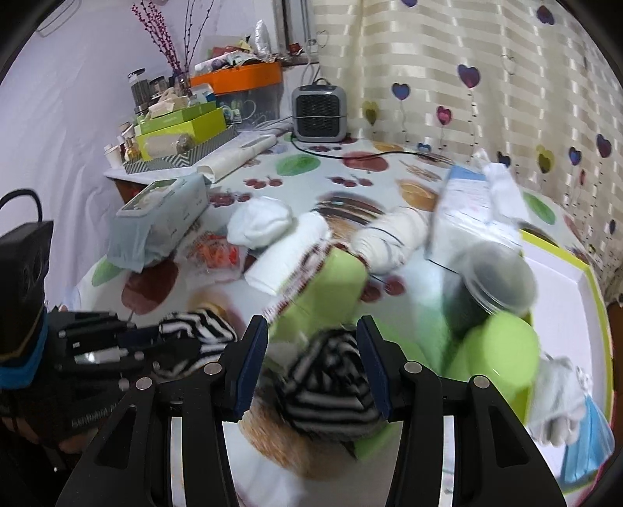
Q1. What's the distance from my viewpoint to the green jar at (498, 359)?
1. 0.135 metres
2. 0.093 metres
A1. 2.

Q2. Order the spot at (386, 381) and the spot at (335, 449) by distance to the camera: which is closest?
1. the spot at (386, 381)
2. the spot at (335, 449)
A2. 1.

Q3. Which has the larger distance to the camera, the spot at (251, 349) or the lidded tub at (495, 284)?
1. the spot at (251, 349)
2. the lidded tub at (495, 284)
A3. 2.

Q4. Estimate the true distance between the lidded tub at (495, 284) and the spot at (175, 369).
1. 0.109 metres
2. 0.229 metres
A4. 2.

Q5. Checking: how far is the spot at (335, 449) from the green jar at (498, 359)?
1. 0.229 metres
2. 0.113 metres
3. 0.461 metres
A5. 2.

Q6. For this image, determine the depth of the spot at (280, 321).
1. 0.285 metres
2. 0.155 metres
A6. 2.

Q7. Give the depth of the spot at (349, 68) relative to the camera.
1. 0.924 metres
2. 3.863 metres
3. 1.889 metres
4. 0.452 metres
A7. 4.

